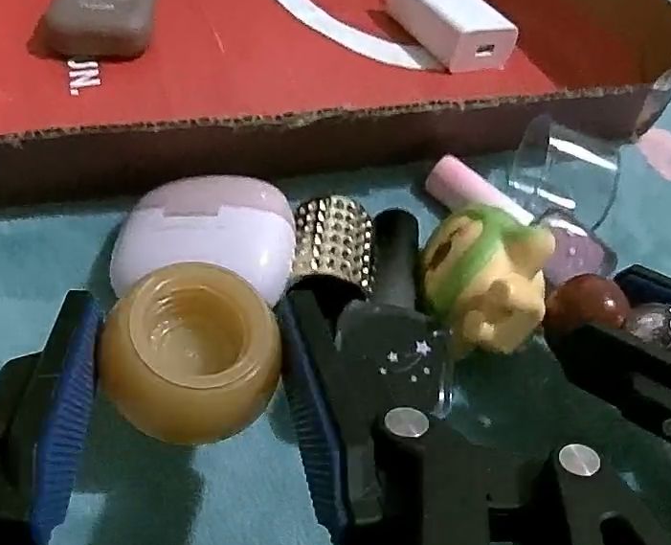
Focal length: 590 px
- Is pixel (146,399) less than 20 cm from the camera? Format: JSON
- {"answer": true}
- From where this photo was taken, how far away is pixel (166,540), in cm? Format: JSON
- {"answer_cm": 12.9}
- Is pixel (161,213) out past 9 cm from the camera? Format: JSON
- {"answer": true}
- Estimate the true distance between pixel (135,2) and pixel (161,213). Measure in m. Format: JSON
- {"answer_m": 0.126}
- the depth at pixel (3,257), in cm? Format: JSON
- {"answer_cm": 16.0}
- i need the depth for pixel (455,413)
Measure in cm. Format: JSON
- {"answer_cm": 17.0}
